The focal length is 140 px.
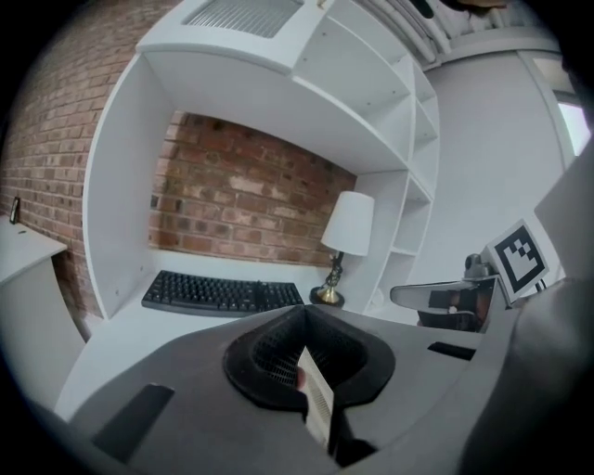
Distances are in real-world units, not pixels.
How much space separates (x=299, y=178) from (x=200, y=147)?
36.7 centimetres

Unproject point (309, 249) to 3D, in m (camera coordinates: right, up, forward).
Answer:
(0.041, -0.050, 0.624)

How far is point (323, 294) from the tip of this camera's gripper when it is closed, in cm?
38.3

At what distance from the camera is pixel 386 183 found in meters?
0.415

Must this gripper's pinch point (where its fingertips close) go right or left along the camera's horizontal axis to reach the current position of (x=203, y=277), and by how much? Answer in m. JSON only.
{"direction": "left", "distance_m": 0.284}

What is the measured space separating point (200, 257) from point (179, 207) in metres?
0.185

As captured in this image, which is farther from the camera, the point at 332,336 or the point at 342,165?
the point at 342,165

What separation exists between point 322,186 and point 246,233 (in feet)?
1.186

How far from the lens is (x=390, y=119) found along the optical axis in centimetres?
37.6

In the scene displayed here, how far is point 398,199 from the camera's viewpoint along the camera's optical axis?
375 millimetres

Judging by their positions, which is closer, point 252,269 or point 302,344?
point 302,344

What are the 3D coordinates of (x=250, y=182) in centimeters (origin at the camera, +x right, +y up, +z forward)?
(-17.3, 19.3, 45.4)

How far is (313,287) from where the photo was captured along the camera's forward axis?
1.698ft

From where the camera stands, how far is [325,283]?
47.0cm

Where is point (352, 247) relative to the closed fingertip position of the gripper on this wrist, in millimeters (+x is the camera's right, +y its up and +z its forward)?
(134, 28, 264)

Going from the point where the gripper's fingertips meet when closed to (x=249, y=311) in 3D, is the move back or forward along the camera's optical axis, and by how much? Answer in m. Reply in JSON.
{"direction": "forward", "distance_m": 0.202}

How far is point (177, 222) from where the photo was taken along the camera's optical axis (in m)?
0.385

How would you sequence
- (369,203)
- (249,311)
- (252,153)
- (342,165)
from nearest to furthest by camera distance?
(249,311), (369,203), (252,153), (342,165)

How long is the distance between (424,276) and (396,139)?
78.2cm

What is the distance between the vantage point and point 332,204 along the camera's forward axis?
615mm

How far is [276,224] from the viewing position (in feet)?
1.752

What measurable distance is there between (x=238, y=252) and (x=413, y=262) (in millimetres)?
729

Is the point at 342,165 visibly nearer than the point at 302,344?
No

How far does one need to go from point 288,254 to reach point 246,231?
197mm

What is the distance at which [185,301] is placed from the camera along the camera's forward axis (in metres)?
0.258

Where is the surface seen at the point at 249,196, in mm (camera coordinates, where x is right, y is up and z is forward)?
(-178, 146, 466)

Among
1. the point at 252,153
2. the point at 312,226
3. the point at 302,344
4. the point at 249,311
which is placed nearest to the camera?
the point at 302,344
